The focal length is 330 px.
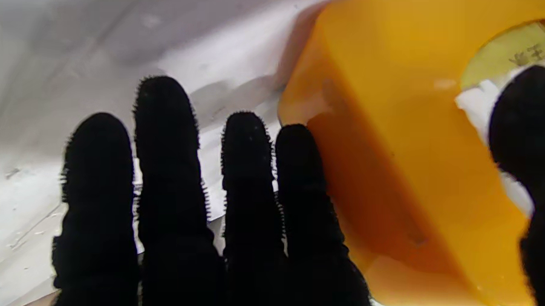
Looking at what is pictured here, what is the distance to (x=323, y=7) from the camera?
0.120m

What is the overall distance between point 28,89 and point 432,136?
123mm

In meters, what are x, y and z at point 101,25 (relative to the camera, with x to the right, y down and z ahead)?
(-0.045, -0.034, 0.083)

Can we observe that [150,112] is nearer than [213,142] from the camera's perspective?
Yes

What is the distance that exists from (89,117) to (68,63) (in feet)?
0.054

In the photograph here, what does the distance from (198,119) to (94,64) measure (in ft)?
0.225

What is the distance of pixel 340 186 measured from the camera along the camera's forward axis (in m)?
0.129

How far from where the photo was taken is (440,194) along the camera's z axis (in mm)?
102

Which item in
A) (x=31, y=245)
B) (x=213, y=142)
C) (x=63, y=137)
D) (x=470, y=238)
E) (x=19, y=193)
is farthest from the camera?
(x=31, y=245)

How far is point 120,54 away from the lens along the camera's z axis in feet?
0.313

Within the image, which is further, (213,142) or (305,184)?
(213,142)

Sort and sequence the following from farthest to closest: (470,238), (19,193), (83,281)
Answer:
(19,193) → (470,238) → (83,281)

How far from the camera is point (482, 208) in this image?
0.103m

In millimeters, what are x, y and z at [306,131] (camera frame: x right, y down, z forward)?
(13, -9, 135)

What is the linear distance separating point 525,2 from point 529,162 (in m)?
0.093

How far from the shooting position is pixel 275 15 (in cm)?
11.2

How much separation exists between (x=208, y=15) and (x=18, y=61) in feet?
0.173

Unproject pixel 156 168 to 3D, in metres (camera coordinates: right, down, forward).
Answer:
(-0.033, 0.004, 0.091)

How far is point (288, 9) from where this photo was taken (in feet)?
0.366

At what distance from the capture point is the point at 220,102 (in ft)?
0.498

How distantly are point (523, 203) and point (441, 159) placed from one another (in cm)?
2.8

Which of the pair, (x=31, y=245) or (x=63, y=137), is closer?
(x=63, y=137)

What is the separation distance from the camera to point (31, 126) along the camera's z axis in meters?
0.107
